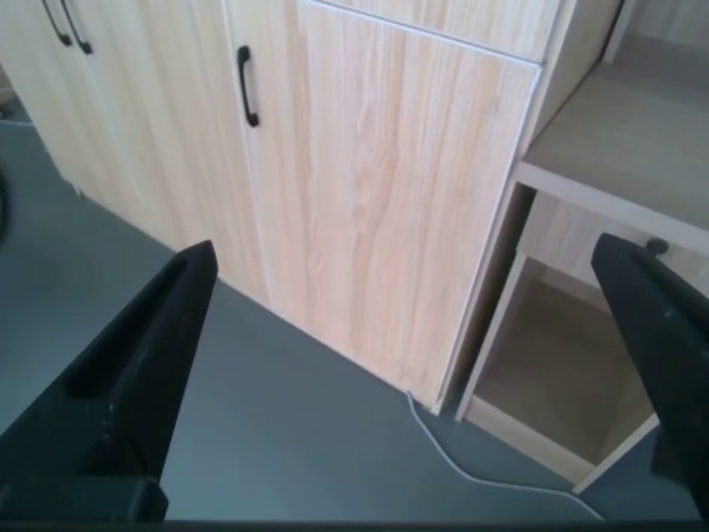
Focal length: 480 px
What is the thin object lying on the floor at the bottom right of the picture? It is a pale cable.
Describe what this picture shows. A gripper's two dark fingers reach into a view of light wood-grain cabinets with black handles, an open shelf unit on the right, and a pale cable lying on a grey floor.
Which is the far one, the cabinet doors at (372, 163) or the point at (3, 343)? the point at (3, 343)
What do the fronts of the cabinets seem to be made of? They seem to be made of wood or a wood-look board.
